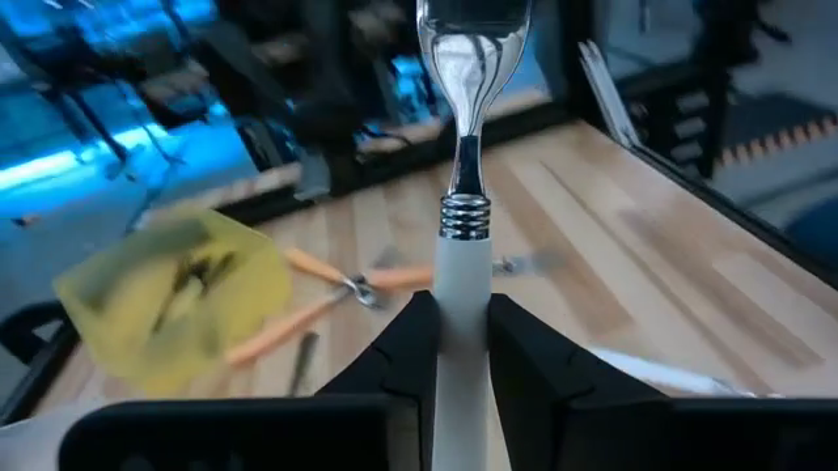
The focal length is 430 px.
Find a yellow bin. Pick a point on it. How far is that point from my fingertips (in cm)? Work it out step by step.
Where the fingertips would meet: at (462, 313), depth ≈ 11.0 cm
Yellow bin: at (173, 295), depth ≈ 53.3 cm
Forward = object depth − fingertip depth = 53.3 − 11.0 = 42.3 cm
Right of the fingertips ≈ -32.6 cm
Down from the fingertips ≈ 5.1 cm
Total distance = √(forward² + right² + down²) = √(42.3² + (-32.6)² + 5.1²) = 53.6 cm
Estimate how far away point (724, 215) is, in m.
0.405
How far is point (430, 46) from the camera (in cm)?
9.5
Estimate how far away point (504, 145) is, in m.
0.629
